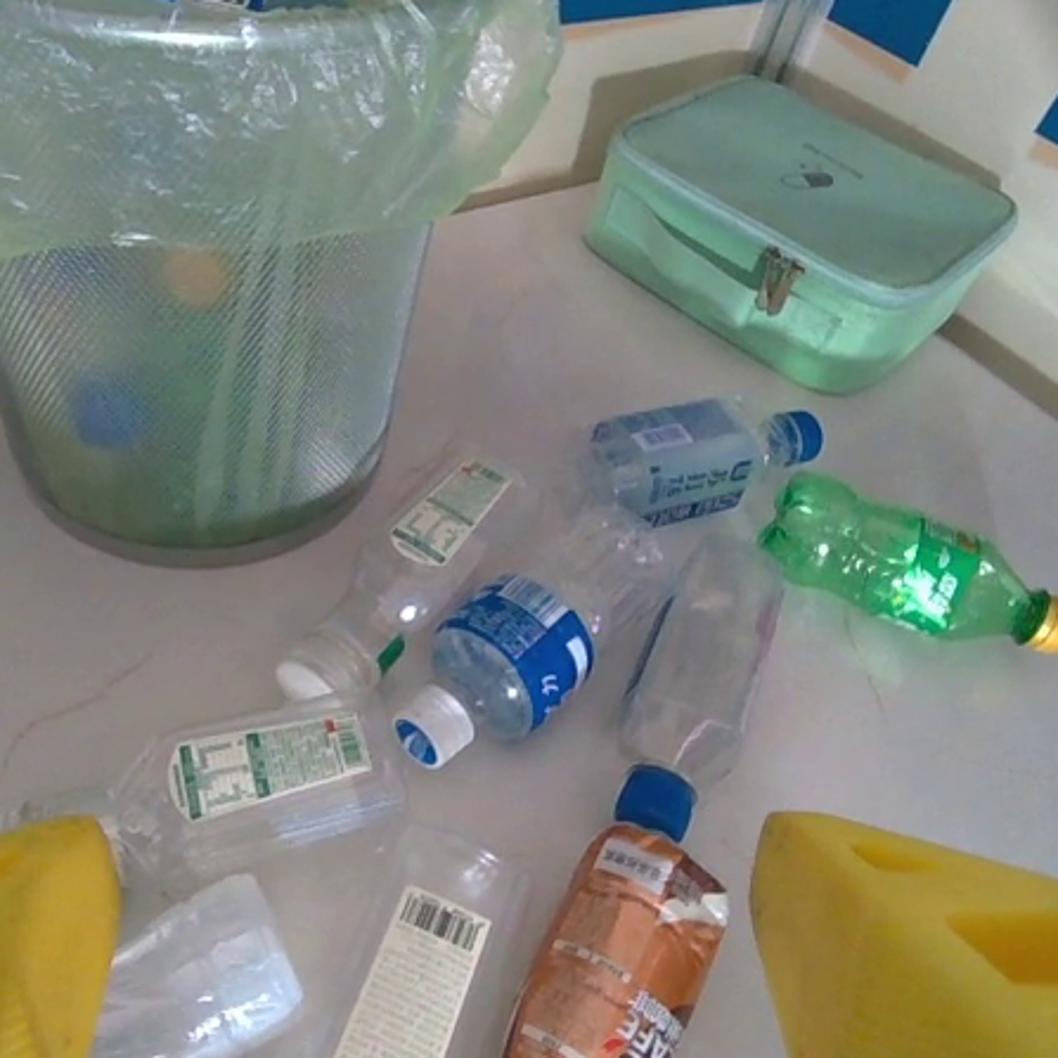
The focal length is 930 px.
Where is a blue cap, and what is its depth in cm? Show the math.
Position in the image: (656, 801)
Opposite edges: (623, 789), (691, 811)
Span in pixels = √((691 - 623)² + (811 - 789)²) = 71 px
Actual span ≈ 2.9 cm
Distance = focal length × actual span / span in pixels = 930 × 2.9 / 71 = 38.0 cm
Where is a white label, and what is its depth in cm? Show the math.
Position in the image: (403, 1021)
Opposite edges: (366, 984), (455, 1022)
Span in pixels = √((455 - 366)² + (1022 - 984)²) = 97 px
Actual span ≈ 3.2 cm
Distance = focal length × actual span / span in pixels = 930 × 3.2 / 97 = 30.7 cm
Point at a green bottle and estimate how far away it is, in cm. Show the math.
Position in the image: (914, 571)
Opposite edges: (902, 623), (942, 525)
Span in pixels = √((942 - 902)² + (623 - 525)²) = 106 px
Actual span ≈ 5.6 cm
Distance = focal length × actual span / span in pixels = 930 × 5.6 / 106 = 49.1 cm
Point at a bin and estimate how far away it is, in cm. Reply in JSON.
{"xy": [176, 200], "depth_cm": 30.4}
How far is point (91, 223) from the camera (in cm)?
31.2
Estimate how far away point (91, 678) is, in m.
0.437
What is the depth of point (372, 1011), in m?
0.304
